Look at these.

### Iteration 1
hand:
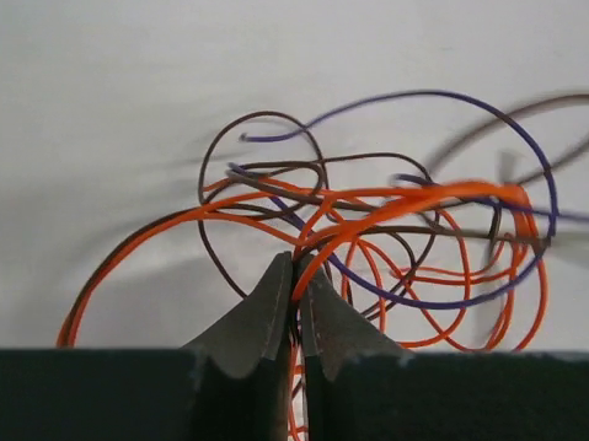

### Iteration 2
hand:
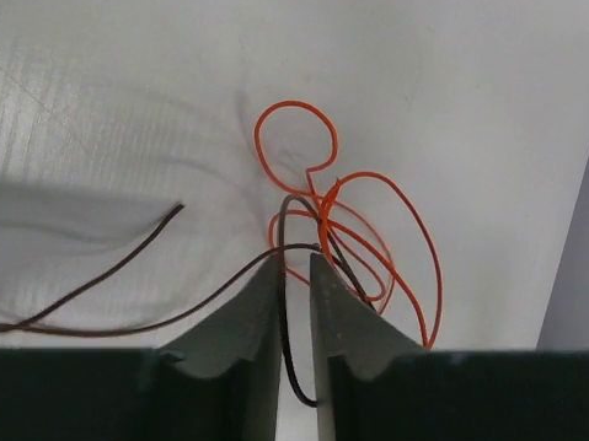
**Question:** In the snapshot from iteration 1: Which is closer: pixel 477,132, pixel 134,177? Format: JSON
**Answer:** {"value": "pixel 134,177"}

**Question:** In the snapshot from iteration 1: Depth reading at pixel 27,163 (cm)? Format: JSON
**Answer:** {"value_cm": 17.7}

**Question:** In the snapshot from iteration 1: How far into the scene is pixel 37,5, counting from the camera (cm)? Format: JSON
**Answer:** {"value_cm": 18.3}

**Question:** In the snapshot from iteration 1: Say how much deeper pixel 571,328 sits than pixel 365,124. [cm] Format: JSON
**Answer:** {"value_cm": 3.5}

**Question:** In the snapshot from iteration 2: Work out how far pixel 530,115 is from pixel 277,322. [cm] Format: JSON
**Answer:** {"value_cm": 42.6}

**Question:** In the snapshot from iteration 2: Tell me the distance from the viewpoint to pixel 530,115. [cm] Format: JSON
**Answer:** {"value_cm": 44.1}

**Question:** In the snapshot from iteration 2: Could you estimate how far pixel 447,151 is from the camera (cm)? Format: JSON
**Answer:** {"value_cm": 32.9}

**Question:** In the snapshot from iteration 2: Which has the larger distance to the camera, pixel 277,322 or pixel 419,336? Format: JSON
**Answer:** {"value": "pixel 419,336"}

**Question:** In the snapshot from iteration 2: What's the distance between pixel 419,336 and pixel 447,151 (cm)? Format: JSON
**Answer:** {"value_cm": 14.0}

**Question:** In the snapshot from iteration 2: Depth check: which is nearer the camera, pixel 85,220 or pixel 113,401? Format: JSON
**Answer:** {"value": "pixel 113,401"}

